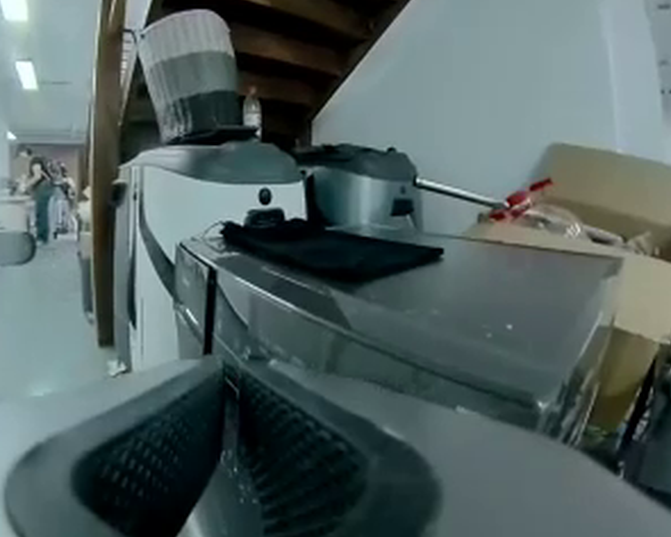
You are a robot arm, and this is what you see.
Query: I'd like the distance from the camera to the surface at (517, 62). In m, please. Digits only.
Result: 1.37
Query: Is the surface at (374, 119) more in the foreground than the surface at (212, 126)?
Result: No.
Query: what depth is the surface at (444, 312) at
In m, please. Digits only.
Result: 0.34
